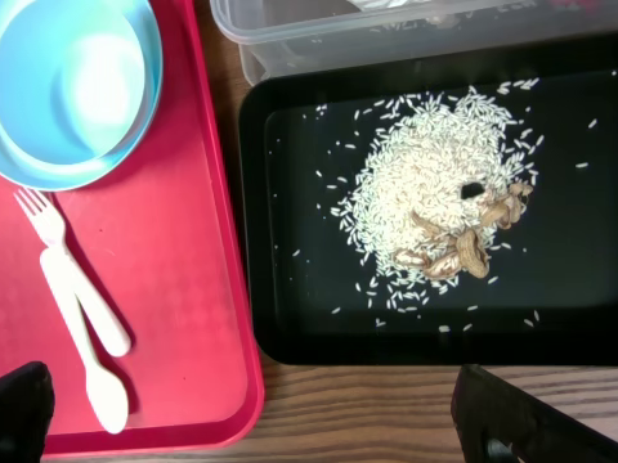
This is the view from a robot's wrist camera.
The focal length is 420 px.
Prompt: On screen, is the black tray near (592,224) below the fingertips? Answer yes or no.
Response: No.

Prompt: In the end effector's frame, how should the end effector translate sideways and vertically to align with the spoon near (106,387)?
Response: In the gripper's frame, pointing the fingers straight at the spoon near (106,387) calls for a shift of 11.8 cm to the left and 18.2 cm down.

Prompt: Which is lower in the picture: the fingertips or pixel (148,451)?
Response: In the picture, pixel (148,451) appears lower than the fingertips.

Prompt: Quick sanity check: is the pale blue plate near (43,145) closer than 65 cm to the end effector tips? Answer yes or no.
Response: Yes.

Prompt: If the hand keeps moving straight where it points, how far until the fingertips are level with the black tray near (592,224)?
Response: Roughly 17.0 cm ahead of the tips.

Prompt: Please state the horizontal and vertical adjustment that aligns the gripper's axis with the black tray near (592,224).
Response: To line the gripper up with the black tray near (592,224) in its own frame, it should move 21.5 cm to the right and 3.4 cm down.

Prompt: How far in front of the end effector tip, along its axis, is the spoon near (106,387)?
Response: 17.9 cm or so.

